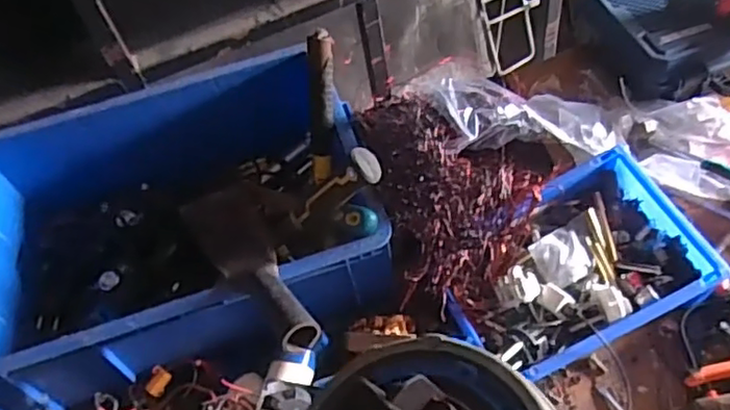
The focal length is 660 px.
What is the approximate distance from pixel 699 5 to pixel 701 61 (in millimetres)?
91

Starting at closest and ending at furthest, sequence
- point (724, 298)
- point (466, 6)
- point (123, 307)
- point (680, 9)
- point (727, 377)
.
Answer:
point (727, 377) < point (724, 298) < point (123, 307) < point (680, 9) < point (466, 6)

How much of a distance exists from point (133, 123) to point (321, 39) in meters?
0.340

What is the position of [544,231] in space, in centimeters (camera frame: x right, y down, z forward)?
(22.7, 3.4, 81.6)

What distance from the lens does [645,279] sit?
0.778 metres

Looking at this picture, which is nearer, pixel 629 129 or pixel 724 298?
pixel 724 298

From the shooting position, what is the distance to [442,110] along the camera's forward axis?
84.1 centimetres

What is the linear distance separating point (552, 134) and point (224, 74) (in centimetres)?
47.4

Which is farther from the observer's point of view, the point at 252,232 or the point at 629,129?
the point at 629,129

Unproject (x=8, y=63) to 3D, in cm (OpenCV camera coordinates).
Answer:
(-47.9, -19.2, 91.7)

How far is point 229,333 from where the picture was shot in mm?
795

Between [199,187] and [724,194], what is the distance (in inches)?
30.29

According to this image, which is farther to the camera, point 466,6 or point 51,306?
point 466,6

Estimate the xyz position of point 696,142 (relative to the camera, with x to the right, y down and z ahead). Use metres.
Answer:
(0.486, -0.092, 0.927)

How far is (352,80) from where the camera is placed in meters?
1.267

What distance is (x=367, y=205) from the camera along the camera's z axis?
732 mm

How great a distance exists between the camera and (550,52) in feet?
4.326

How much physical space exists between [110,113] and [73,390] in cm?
36.6

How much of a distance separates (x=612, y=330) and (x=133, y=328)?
520mm

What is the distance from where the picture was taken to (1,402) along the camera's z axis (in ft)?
2.447

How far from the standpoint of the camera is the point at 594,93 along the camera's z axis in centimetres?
105.7

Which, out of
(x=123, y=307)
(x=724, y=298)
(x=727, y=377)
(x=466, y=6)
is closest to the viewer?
(x=727, y=377)

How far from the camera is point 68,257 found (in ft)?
3.092
